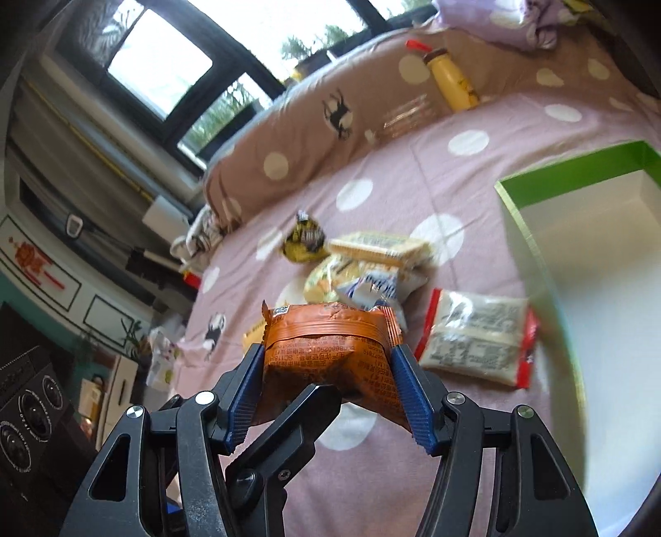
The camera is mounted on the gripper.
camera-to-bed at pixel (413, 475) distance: 14 cm
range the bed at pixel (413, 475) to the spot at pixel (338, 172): 50 cm
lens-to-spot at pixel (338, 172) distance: 48 cm
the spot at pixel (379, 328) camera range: 11 cm
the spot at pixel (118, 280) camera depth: 177 cm
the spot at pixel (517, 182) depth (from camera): 14 cm
